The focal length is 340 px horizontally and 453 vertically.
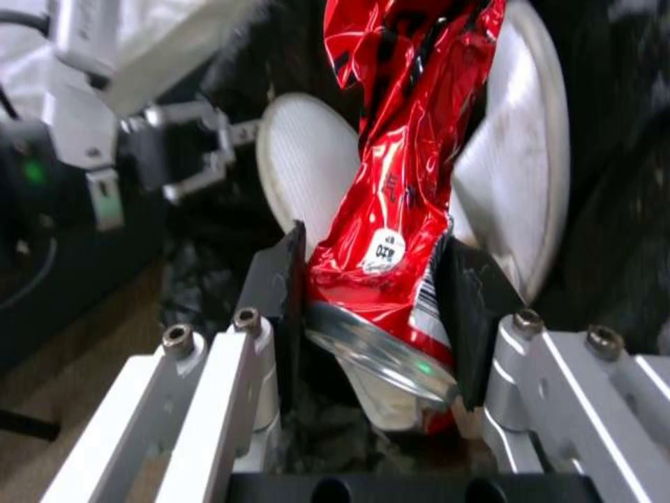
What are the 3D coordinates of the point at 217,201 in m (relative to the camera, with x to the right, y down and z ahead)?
(-0.084, -0.024, 0.237)

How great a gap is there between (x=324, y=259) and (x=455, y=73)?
0.067 metres

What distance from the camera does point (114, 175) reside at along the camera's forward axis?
0.202 metres

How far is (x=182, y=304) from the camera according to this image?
0.213m

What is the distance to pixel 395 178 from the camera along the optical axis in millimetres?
115

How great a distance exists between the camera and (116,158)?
0.666ft

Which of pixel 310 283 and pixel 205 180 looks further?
pixel 205 180

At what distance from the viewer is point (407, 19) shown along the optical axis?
0.117 metres

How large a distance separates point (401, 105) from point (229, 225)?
0.537 ft

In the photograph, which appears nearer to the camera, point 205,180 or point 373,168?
point 373,168

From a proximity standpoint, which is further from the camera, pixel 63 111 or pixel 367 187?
pixel 63 111

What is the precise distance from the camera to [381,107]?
12.0 centimetres

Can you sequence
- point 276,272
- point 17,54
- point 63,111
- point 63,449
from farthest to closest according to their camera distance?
point 63,449 > point 17,54 > point 63,111 > point 276,272

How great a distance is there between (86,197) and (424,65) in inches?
7.71

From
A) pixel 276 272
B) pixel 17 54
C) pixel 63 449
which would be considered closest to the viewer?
pixel 276 272

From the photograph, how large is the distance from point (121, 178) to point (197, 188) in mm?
43

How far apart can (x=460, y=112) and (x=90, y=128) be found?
0.199 meters

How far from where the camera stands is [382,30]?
11.6cm

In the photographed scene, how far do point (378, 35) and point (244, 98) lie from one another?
0.146 meters

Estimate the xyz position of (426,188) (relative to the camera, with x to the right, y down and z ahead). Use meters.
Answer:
(0.030, -0.015, 0.116)

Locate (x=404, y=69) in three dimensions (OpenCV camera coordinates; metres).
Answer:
(0.023, -0.046, 0.116)

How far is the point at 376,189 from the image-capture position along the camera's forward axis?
0.118m

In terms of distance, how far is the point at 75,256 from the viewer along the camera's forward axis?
1.506 ft
